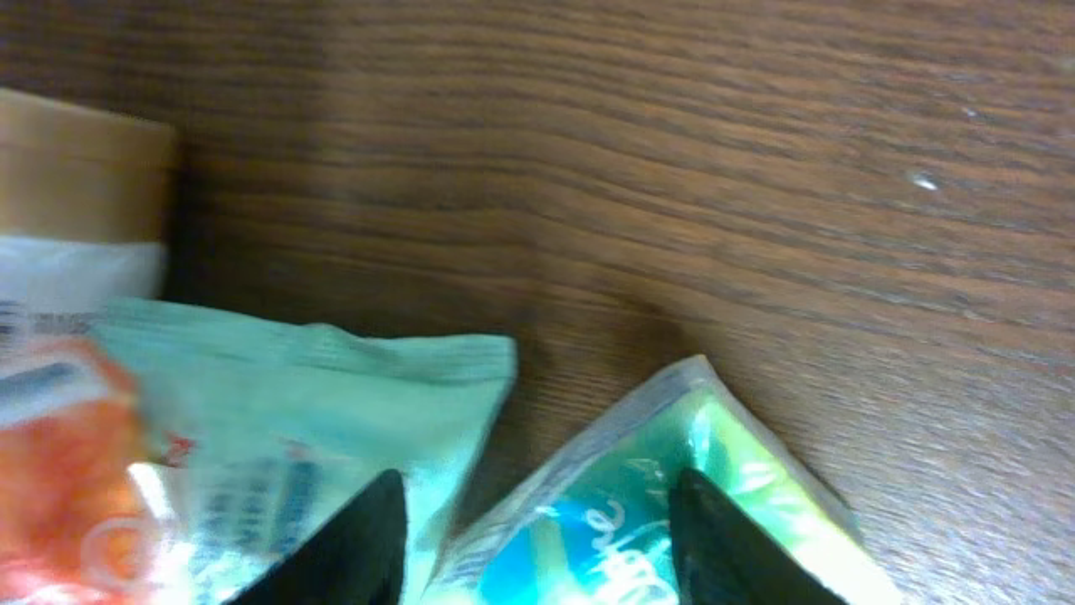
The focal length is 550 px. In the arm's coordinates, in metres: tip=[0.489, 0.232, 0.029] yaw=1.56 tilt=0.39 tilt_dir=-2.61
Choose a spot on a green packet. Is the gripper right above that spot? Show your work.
Green packet: pixel (587, 521)
Where the gripper would land: (539, 484)
Gap right in the image ~ 0.009 m
Gap up in the image ~ -0.006 m
Image right, in the arm's axes = (cos(yaw), sin(yaw)) = (cos(1.56), sin(1.56)) = (0.011, 1.000)
Image up, in the arm's axes = (-sin(yaw), cos(yaw)) = (-1.000, 0.011)
Move = gap right * image right + gap up * image up = 0.009 * (0.011, 1.000) + (-0.006) * (-1.000, 0.011) = (0.006, 0.009) m
Goal = tip + move = (0.489, 0.232) + (0.006, 0.009) = (0.495, 0.241) m
Distance to move = sqrt(0.006**2 + 0.009**2) = 0.011 m
Lined up (within 0.02 m)? 0.011 < 0.02, so yes
